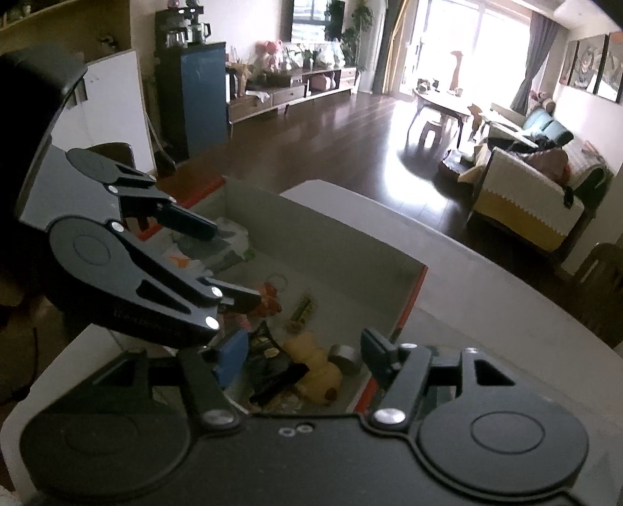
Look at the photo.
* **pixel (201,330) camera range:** 12.5 cm.
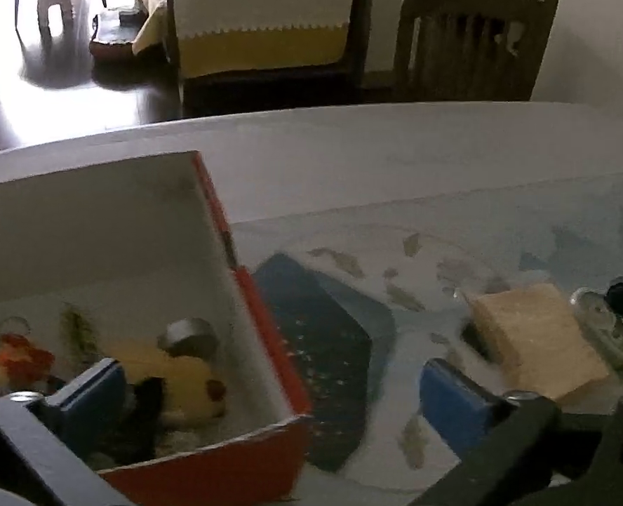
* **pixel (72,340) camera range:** 33.4 cm.
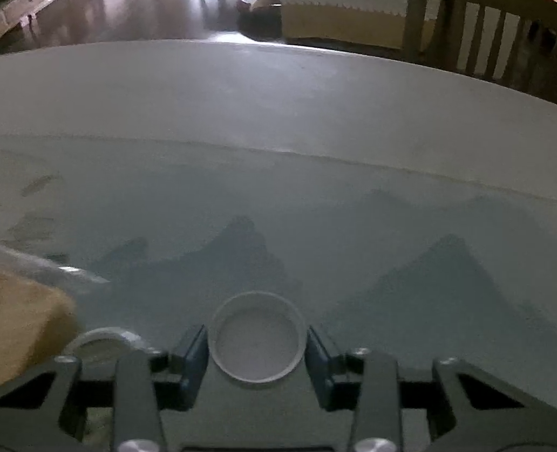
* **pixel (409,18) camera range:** 75.5 cm.
